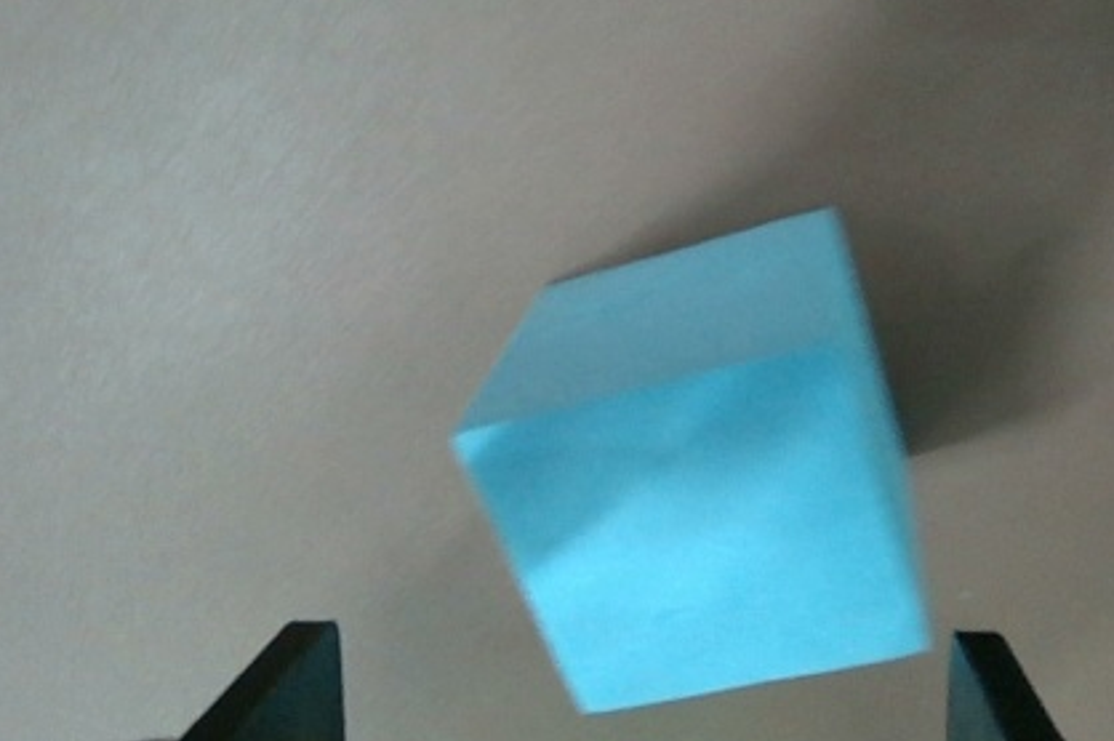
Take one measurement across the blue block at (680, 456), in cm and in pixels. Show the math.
Actual size ≈ 7.9 cm
Edge pixels: (628, 265), (744, 684)
Apparent size = √((744 − 628)² + (684 − 265)²) = 435 px
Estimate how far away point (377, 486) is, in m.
0.234
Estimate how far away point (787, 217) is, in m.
0.200
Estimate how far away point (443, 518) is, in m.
0.236
